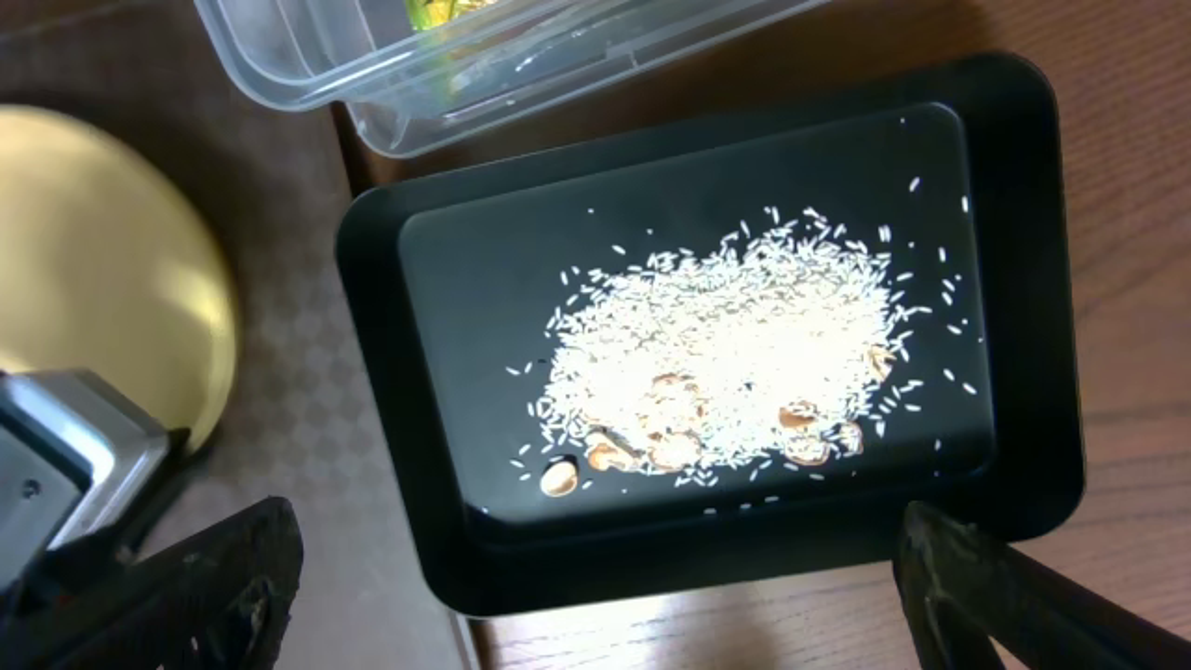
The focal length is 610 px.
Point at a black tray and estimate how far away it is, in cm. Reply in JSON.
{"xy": [460, 241], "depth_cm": 26.9}
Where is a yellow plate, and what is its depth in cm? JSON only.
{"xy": [118, 298], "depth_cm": 28.4}
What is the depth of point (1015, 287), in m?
0.243
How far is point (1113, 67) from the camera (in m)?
0.240
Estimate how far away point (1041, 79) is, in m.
0.205
